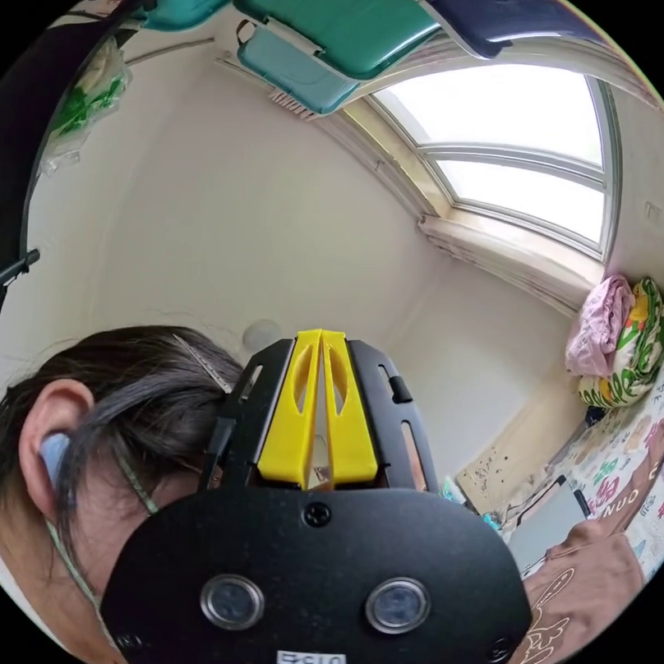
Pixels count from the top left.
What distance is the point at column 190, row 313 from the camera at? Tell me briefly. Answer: Maybe 2.39 m.
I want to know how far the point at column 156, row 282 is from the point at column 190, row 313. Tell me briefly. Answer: Roughly 0.53 m in a straight line.
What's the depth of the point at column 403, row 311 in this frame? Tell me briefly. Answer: Approximately 3.97 m.
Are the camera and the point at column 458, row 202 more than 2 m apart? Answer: yes
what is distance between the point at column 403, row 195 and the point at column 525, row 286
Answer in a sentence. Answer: They're about 2.20 m apart.
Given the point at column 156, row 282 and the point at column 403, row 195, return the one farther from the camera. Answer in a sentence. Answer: The point at column 403, row 195 is the farther one.
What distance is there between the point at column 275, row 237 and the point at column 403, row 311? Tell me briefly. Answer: 2.50 m
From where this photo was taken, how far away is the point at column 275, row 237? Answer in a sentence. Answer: It's about 2.53 m away.
